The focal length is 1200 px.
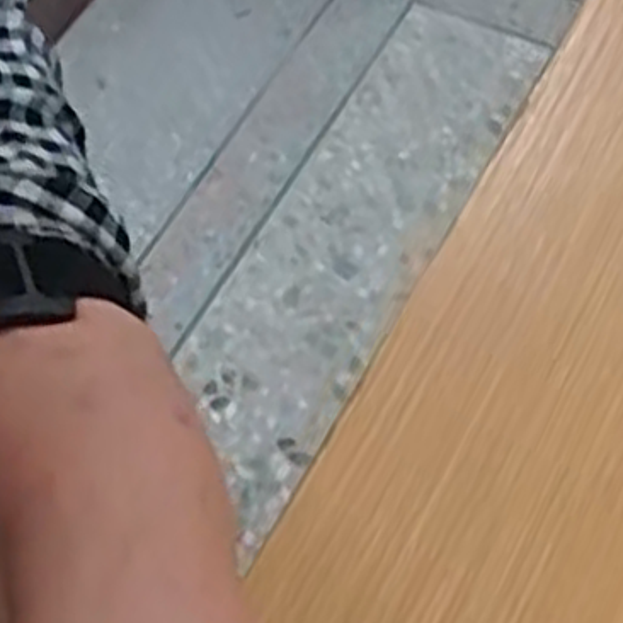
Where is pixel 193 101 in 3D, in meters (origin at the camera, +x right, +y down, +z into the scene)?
(-0.151, -0.268, 1.515)

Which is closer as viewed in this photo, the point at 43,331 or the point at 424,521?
the point at 43,331

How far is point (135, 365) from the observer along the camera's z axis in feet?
0.817

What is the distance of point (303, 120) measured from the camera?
4.691ft

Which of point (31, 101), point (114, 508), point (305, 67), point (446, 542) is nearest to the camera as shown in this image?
point (114, 508)

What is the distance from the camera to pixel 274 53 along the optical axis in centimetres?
153.6

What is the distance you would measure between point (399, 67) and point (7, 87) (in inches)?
47.16

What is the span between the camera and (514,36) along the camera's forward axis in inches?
61.80

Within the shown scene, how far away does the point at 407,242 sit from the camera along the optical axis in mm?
1288

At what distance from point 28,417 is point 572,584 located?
0.129 meters

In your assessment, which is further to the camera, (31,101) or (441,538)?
(31,101)

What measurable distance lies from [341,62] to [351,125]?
12.2cm

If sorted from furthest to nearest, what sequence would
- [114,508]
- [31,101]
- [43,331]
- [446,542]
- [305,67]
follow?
[305,67]
[31,101]
[446,542]
[43,331]
[114,508]

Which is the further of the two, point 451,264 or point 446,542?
point 451,264

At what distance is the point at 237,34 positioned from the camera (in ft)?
5.129

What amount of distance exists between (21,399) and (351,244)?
1.081 meters

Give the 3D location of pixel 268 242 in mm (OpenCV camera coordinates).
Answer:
(-49, -77, 1342)

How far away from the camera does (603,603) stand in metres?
0.279

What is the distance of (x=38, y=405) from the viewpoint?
0.773ft

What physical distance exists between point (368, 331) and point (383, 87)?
0.379m

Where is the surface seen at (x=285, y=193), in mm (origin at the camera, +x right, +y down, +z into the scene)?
(-30, -135, 1372)

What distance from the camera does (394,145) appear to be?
139.1 centimetres

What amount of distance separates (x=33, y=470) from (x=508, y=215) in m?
0.165
